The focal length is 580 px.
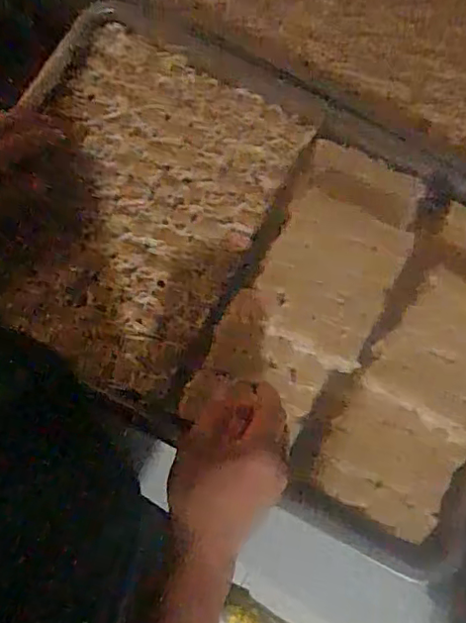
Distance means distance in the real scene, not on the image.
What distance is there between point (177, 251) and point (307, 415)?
0.215 meters

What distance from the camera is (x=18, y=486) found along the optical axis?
0.481m

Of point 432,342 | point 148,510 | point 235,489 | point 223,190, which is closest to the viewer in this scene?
point 235,489

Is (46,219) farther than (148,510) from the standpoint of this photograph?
Yes

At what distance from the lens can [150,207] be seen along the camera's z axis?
0.617 metres

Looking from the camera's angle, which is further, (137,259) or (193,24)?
(193,24)

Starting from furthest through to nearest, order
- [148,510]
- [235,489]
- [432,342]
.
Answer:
[432,342], [148,510], [235,489]

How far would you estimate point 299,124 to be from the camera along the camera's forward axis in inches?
25.41

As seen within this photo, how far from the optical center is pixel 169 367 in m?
0.570

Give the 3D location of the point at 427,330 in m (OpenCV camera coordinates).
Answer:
(0.186, 0.018, 0.564)

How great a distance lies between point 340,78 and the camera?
670mm

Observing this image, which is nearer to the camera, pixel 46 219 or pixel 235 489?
pixel 235 489

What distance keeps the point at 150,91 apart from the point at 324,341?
34.1cm

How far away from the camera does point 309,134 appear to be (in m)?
0.642

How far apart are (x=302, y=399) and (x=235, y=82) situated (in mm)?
362

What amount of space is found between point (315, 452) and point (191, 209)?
282mm

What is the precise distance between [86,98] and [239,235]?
0.232m

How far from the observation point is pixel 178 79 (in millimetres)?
659

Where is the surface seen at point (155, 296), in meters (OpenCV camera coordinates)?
(-0.080, -0.015, 0.590)

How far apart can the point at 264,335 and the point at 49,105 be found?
1.125ft

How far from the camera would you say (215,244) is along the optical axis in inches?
23.94

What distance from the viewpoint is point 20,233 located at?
57.9 centimetres

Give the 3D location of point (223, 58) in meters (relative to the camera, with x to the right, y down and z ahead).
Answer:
(-0.012, -0.288, 0.665)
